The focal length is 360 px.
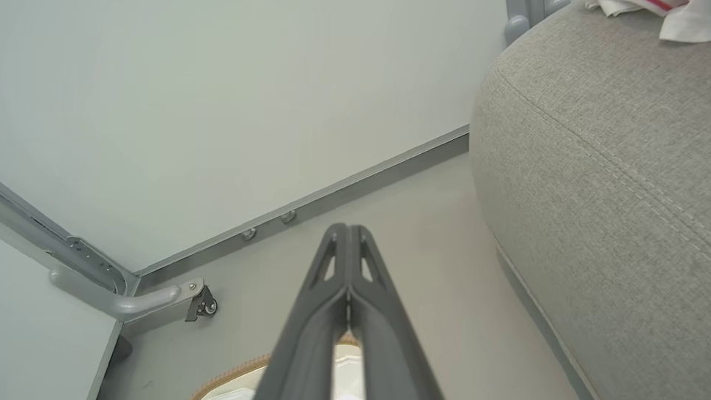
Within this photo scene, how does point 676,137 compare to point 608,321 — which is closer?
point 676,137

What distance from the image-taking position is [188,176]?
69.5 centimetres

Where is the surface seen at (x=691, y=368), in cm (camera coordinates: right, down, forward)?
(17.2, 8.6, 18.3)

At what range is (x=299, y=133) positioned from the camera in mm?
672

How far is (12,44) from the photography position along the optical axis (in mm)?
495

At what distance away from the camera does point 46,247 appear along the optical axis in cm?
64.9

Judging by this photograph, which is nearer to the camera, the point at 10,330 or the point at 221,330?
the point at 10,330

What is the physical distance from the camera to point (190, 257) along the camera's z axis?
0.928 m

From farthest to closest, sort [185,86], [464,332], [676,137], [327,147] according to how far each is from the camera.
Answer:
[327,147]
[185,86]
[464,332]
[676,137]

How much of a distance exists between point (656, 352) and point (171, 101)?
0.673 meters

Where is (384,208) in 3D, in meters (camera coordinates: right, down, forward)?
(0.061, 0.018, 0.761)

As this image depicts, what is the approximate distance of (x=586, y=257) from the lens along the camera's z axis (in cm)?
24.5

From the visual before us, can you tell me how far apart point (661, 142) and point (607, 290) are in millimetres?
93

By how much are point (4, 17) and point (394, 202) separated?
711 mm

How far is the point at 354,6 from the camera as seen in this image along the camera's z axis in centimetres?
55.1

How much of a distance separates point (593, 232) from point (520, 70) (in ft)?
0.537

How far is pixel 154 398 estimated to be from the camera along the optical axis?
0.659 metres

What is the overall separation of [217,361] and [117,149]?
43.9cm

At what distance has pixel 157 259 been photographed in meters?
0.823

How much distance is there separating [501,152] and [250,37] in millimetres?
428

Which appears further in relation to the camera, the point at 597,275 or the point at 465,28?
the point at 465,28

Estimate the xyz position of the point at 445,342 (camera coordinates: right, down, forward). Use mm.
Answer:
(128, 205, 518)

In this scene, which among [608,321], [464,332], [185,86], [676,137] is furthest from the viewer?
[185,86]
